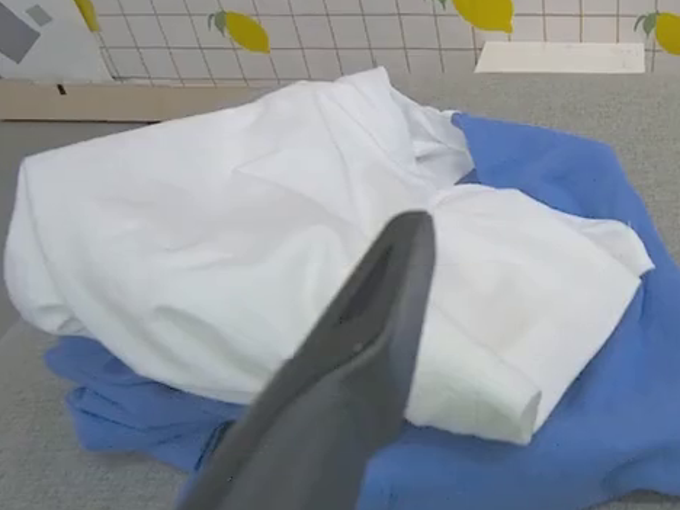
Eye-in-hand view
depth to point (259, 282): 21.3 cm
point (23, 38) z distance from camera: 118.5 cm
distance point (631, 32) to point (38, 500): 83.6 cm
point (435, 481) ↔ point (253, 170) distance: 13.9 cm
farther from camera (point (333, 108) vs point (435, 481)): Point (333, 108)
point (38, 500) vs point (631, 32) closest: Point (38, 500)
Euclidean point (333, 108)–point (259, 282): 13.3 cm
